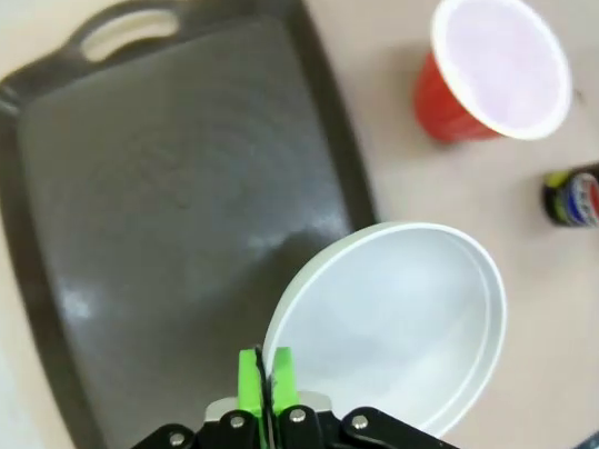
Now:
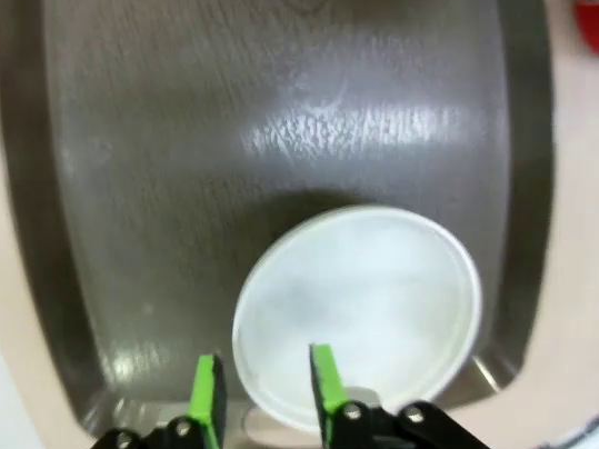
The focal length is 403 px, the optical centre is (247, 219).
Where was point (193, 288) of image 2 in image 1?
[149, 389]
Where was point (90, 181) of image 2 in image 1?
[78, 329]
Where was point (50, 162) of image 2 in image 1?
[53, 320]
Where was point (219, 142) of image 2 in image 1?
[145, 299]
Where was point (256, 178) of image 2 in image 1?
[171, 318]
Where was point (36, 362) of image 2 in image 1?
[63, 446]
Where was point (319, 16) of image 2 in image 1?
[190, 207]
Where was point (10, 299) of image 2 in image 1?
[42, 404]
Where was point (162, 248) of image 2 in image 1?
[126, 366]
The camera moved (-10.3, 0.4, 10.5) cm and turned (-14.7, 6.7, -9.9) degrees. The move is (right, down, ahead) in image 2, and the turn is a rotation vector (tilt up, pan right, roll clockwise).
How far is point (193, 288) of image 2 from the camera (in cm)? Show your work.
Match in image 1: (149, 389)
Lens distortion: too large to triangulate
Estimated depth ≈ 20.8 cm
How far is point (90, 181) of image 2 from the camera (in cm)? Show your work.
Match in image 1: (78, 329)
Lens distortion: too large to triangulate
Estimated depth ≈ 19.2 cm
